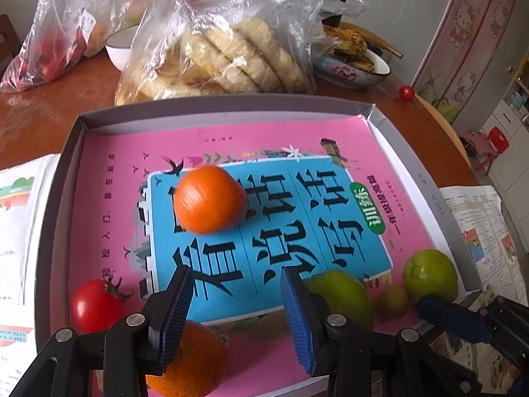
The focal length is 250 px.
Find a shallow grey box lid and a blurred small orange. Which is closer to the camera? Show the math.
Shallow grey box lid: pixel (399, 157), depth ≈ 21.8 cm
Blurred small orange: pixel (210, 200), depth ≈ 13.6 cm
Comparison: 13.6 < 21.8
Answer: blurred small orange
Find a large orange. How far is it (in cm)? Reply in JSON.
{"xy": [192, 368], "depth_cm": 9.2}
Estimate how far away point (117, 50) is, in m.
0.223
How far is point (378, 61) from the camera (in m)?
0.349
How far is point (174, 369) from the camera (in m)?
0.088
